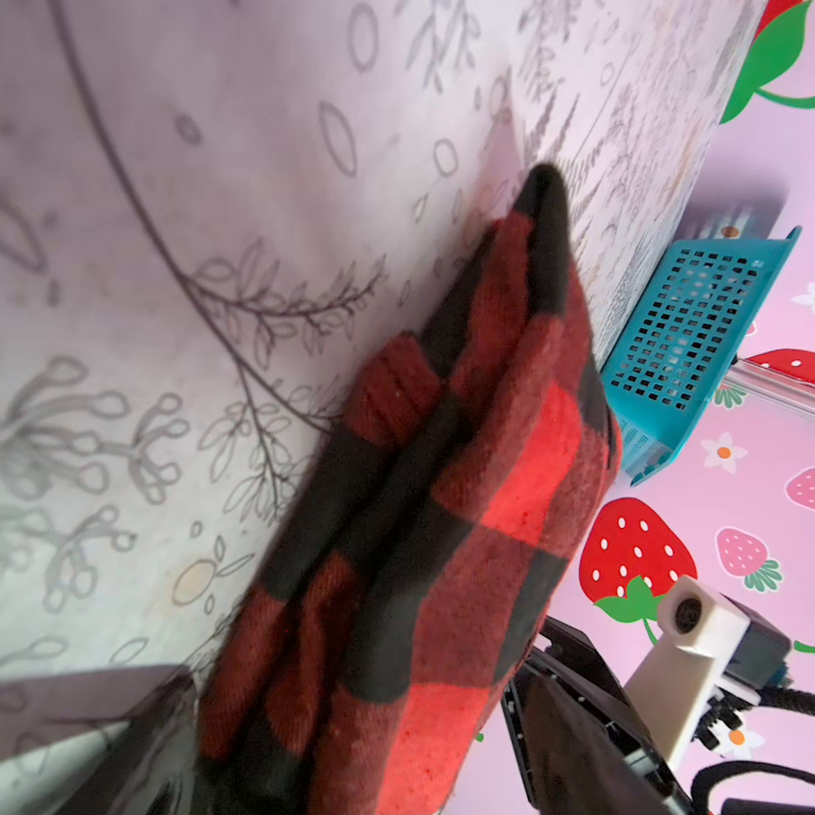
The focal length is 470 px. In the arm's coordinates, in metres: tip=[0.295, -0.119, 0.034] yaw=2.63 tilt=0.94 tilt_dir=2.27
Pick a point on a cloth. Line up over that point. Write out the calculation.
Cloth: at (440, 519)
Where the gripper would land: (362, 692)
Error right in the picture ~ 0.026 m
Error up in the picture ~ 0.025 m
Picture right, in the arm's axes = (cos(yaw), sin(yaw)) = (cos(2.63), sin(2.63)) = (-0.872, 0.490)
Picture up, in the arm's axes = (-sin(yaw), cos(yaw)) = (-0.490, -0.872)
Move = error right * picture right + error up * picture up = 0.026 * (-0.872, 0.490) + 0.025 * (-0.490, -0.872) = (-0.035, -0.009) m
Goal = tip + move = (0.295, -0.119) + (-0.035, -0.009) = (0.260, -0.128) m
Distance to move = sqrt((-0.035)**2 + (-0.009)**2) = 0.036 m
Lined up before moving (within 0.02 m)? 0.036 >= 0.02, so no
